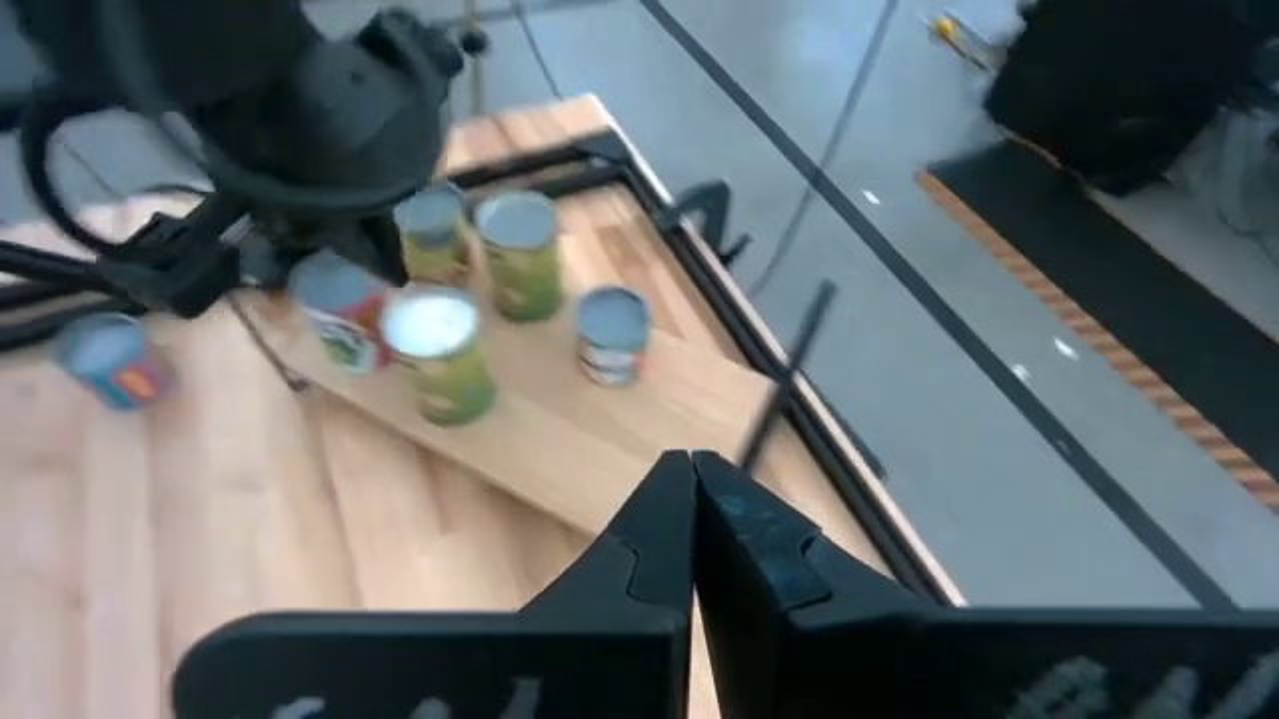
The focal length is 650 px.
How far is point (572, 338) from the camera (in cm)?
59.1
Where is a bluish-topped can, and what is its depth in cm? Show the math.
Position in the image: (104, 350)
Edges: (77, 321), (154, 399)
Apparent size = sqrt((154 - 77)^2 + (399 - 321)^2) = 110 px
True size ≈ 9.1 cm
Distance = focal length * true size / apparent size = 650 * 9.1 / 110 = 53.8 cm
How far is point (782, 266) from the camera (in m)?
1.941
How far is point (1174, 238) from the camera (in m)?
2.054
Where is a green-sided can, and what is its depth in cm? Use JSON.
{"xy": [432, 222], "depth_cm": 55.4}
